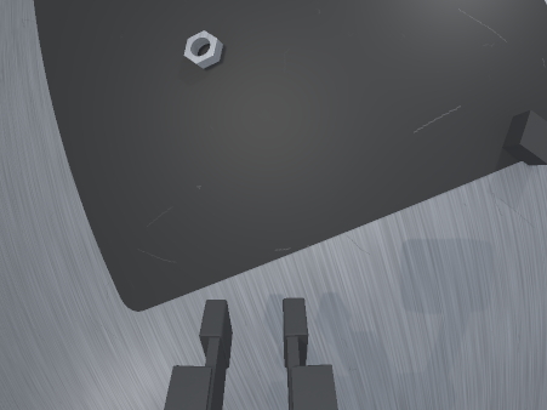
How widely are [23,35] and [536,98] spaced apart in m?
0.410

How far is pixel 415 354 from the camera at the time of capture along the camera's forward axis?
17.3 cm

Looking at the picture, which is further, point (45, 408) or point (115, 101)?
point (45, 408)

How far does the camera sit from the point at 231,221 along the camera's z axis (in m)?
0.191

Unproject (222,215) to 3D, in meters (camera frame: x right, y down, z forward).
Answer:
(-0.030, 0.006, 0.192)

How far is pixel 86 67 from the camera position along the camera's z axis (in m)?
0.207

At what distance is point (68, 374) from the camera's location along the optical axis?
0.773 ft

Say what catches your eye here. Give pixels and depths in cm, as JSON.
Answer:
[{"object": "nut", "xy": [198, 44], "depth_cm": 18.4}]

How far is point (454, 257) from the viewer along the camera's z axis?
0.166 m

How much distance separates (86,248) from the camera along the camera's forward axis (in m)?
0.217

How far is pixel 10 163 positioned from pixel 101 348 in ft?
0.613

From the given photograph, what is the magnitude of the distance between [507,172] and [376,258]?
9.4cm

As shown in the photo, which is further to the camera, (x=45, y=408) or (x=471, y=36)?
(x=45, y=408)

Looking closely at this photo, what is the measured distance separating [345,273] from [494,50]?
0.164 m

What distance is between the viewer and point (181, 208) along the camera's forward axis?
197 mm

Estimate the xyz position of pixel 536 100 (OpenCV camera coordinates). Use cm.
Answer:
(15.6, -6.9, 14.8)

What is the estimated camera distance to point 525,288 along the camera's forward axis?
0.513 feet
